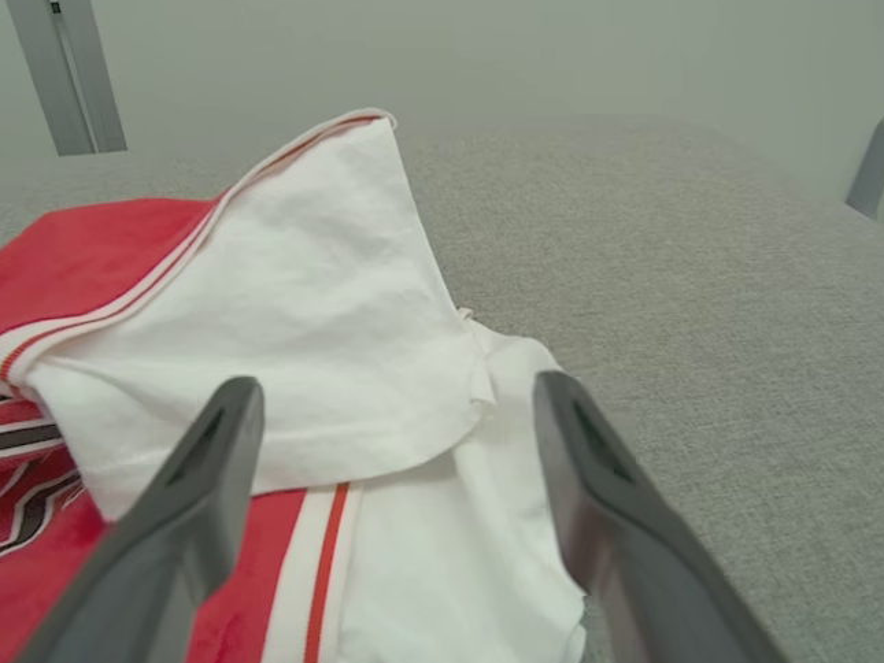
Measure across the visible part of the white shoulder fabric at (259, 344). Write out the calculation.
Real size: about 12.8 cm
Endpoints: (59, 424), (438, 273)
Apparent size = sqrt((438 - 59)^2 + (424 - 273)^2) = 408 px
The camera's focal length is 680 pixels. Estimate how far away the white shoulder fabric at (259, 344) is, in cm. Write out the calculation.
Distance = focal length * real size / apparent size = 680 * 12.8 / 408 = 21.3 cm
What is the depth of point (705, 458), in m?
0.23
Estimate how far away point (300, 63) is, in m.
0.72
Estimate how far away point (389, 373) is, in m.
0.22
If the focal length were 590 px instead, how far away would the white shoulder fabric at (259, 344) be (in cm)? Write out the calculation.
Distance = focal length * real size / apparent size = 590 * 12.8 / 408 = 18.5 cm
